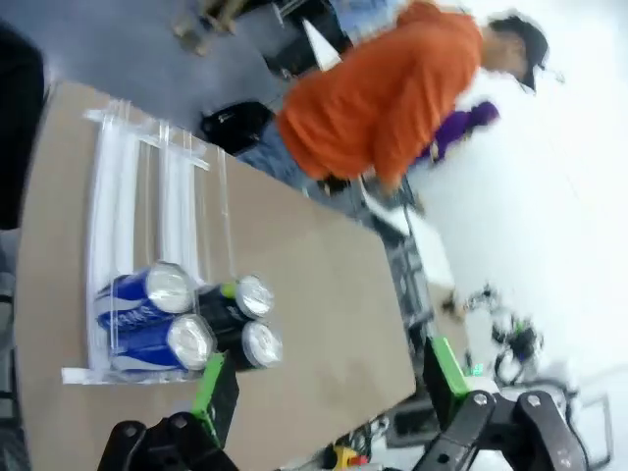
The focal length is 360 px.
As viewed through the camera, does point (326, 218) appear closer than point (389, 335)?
Yes

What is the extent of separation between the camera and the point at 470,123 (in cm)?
263.3

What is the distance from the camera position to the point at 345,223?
43.45 inches

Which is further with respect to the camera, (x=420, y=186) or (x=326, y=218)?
(x=420, y=186)

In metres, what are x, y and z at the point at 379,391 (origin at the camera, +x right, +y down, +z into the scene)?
(0.180, 0.414, 0.912)

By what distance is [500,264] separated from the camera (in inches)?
159.66

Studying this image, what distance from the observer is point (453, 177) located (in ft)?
14.99

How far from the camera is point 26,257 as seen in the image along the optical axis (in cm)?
30.3

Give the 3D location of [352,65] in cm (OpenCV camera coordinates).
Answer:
(10.4, -46.7, 86.6)

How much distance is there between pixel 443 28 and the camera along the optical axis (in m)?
0.78

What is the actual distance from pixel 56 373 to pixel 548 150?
504.7 centimetres

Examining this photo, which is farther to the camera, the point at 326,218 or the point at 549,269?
the point at 549,269

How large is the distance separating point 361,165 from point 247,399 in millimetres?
732

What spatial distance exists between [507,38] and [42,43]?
1.90m

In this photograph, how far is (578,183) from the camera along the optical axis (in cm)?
357.7

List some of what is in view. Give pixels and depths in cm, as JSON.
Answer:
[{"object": "blue cans", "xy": [148, 318], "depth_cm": 30.8}, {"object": "black cans", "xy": [240, 318], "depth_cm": 39.3}, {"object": "dispenser", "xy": [129, 187], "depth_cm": 46.0}]

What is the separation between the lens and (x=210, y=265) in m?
0.56

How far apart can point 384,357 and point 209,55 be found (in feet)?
8.00
